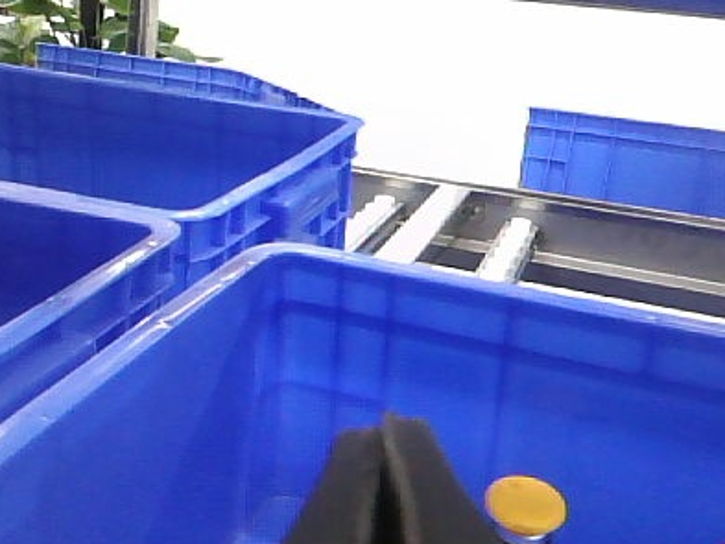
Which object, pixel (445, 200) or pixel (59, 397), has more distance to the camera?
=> pixel (445, 200)
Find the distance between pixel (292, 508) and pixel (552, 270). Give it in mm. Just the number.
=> 653
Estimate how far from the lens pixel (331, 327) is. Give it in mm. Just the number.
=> 500
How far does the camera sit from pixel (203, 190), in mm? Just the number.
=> 862
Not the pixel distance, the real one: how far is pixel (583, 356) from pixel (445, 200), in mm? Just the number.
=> 656
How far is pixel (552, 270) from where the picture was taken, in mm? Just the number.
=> 1116
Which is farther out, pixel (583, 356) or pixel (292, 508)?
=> pixel (292, 508)
